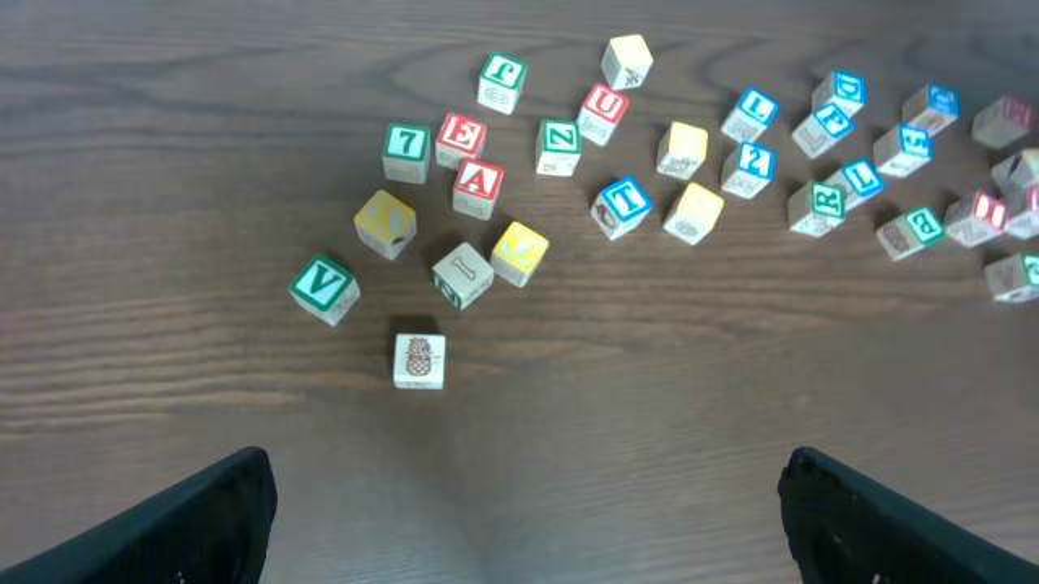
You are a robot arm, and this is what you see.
Should a rope on the plain wooden block at 684,143 be pulled rightwards to centre it in the frame?
Answer: No
For someone opposite the camera, to bring the plain wooden block at 684,143 closer to the cube at 463,273, should I say move it to your right or left?
Answer: Right
Suppose the photo is turned upside down. Does the plain wooden block at 684,143 end up nearer the bottom than the cube at 463,273?
Answer: Yes
